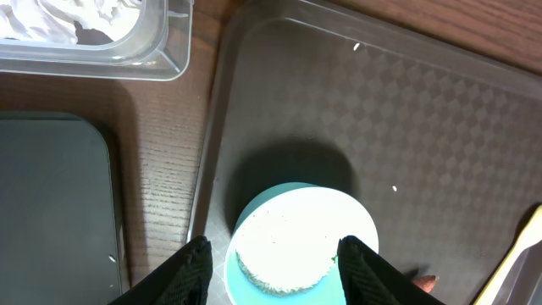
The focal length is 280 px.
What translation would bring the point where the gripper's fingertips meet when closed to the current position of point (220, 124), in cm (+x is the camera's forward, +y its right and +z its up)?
(11.9, -4.0, 5.6)

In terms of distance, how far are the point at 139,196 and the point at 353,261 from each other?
0.611ft

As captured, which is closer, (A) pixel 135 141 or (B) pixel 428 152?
(A) pixel 135 141

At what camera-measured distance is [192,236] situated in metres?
0.23

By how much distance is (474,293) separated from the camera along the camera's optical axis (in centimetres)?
32.2

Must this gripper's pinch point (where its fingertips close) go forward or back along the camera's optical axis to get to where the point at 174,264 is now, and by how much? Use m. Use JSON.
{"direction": "back", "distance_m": 0.025}

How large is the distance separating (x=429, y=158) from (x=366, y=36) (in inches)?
5.24

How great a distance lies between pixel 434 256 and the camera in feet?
0.97

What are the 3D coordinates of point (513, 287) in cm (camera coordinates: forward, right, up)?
(33.0, 29.1, -16.3)

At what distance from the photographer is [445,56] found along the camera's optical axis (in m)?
0.24

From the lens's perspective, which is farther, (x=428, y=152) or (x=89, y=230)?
(x=428, y=152)

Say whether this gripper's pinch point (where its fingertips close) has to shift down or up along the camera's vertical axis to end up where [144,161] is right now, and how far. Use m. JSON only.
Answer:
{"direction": "up", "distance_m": 0.027}

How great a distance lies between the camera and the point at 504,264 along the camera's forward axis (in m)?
0.32

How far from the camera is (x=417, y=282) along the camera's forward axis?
28.3 centimetres

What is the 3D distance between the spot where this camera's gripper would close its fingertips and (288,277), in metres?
0.17

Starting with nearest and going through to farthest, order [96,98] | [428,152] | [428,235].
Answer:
1. [96,98]
2. [428,152]
3. [428,235]

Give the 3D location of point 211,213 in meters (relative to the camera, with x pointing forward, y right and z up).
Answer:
(0.229, -0.051, -0.051)

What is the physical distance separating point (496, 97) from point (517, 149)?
2.70 inches

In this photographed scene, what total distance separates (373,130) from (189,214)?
0.576 feet

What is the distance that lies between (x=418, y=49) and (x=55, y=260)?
34.2cm

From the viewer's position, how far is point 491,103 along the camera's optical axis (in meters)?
0.27

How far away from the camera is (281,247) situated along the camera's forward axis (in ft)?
0.78

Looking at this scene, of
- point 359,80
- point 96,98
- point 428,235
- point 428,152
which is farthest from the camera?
point 428,235

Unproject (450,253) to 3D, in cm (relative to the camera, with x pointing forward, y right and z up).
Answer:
(30.0, 19.5, -11.1)

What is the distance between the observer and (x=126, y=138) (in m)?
0.20

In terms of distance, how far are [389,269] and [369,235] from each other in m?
0.16

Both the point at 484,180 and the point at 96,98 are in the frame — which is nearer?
the point at 96,98
